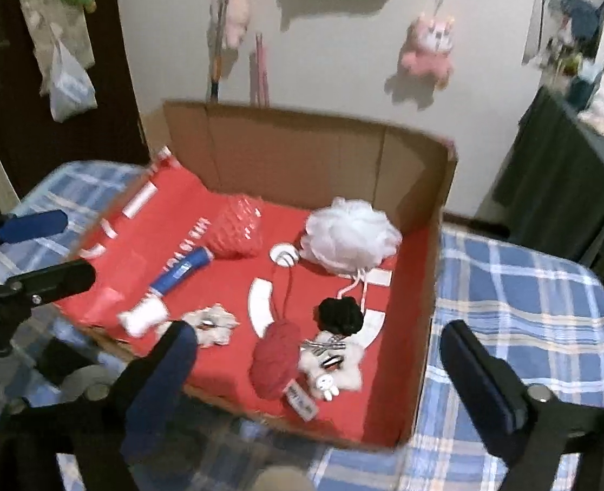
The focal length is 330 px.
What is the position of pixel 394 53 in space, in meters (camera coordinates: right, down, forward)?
(0.321, -0.676, 0.999)

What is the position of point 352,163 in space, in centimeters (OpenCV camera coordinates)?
(5.4, -8.9, 35.1)

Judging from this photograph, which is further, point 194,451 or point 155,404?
point 194,451

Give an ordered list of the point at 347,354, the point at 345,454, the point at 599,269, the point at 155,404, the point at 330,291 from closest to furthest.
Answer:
the point at 155,404 < the point at 345,454 < the point at 347,354 < the point at 330,291 < the point at 599,269

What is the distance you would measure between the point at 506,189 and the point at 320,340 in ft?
4.052

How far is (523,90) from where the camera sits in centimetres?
90.0

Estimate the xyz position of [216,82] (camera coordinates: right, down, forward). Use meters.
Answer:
(-0.330, -0.609, 1.114)

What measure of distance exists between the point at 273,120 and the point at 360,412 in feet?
0.994

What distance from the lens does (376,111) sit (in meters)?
1.187

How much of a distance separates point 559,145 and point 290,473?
1027mm

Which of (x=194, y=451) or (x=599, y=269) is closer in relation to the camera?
(x=194, y=451)

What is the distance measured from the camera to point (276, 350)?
261 millimetres

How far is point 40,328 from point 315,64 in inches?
46.94

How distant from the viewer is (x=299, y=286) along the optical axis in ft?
1.132

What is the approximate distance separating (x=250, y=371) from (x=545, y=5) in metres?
1.285

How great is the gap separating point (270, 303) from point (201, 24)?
130.6cm

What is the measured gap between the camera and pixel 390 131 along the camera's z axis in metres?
0.308

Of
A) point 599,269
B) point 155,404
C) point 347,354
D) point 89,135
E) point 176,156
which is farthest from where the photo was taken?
point 89,135

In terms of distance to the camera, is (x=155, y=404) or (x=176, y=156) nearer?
(x=155, y=404)

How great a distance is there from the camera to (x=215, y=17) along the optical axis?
1.025 meters

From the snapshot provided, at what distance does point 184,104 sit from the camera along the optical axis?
0.365m

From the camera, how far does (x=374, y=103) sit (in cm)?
116.4

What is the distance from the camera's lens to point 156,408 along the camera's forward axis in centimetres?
8.0
